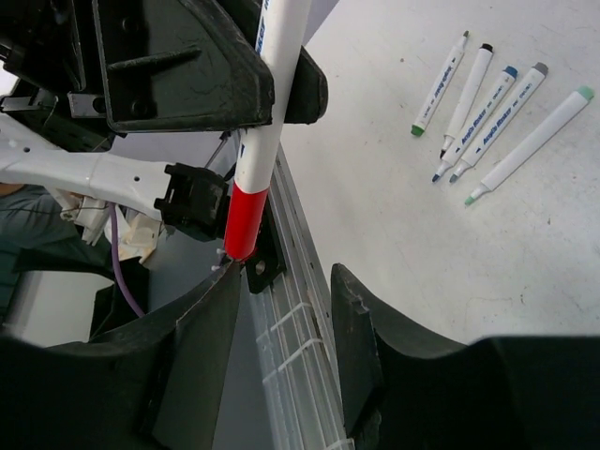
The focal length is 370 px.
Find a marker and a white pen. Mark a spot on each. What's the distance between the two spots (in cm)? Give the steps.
Marker: pixel (455, 56), depth ≈ 35.7 cm
White pen: pixel (486, 52), depth ≈ 32.9 cm
Offset in the image plane ≈ 1.9 cm
Depth offset = 35.7 - 32.9 = 2.8 cm
Total distance = √(offset in the image plane² + depth offset²) = √(1.9² + 2.8²) = 3.4 cm
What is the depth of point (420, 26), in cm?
42.4
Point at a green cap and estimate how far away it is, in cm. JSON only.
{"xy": [586, 91], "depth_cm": 25.5}
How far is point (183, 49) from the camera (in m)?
0.121
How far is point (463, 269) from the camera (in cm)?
29.0
